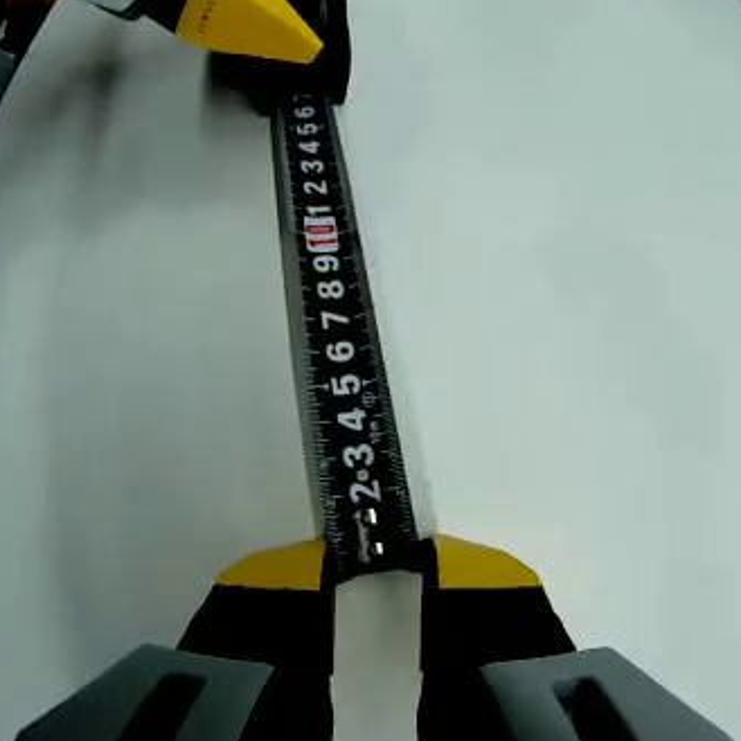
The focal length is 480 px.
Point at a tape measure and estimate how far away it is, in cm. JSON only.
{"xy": [352, 433], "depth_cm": 11.6}
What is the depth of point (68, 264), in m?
0.166
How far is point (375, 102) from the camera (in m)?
0.191
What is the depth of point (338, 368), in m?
0.123
